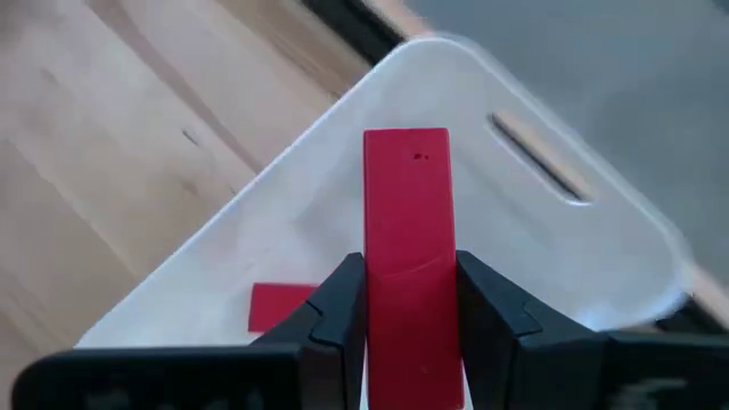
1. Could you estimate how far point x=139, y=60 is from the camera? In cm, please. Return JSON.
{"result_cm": 22.3}
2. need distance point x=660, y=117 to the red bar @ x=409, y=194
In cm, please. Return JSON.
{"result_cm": 21.5}
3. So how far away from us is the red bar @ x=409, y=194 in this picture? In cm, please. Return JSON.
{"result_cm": 9.5}
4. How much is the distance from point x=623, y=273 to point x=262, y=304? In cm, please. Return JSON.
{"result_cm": 20.1}
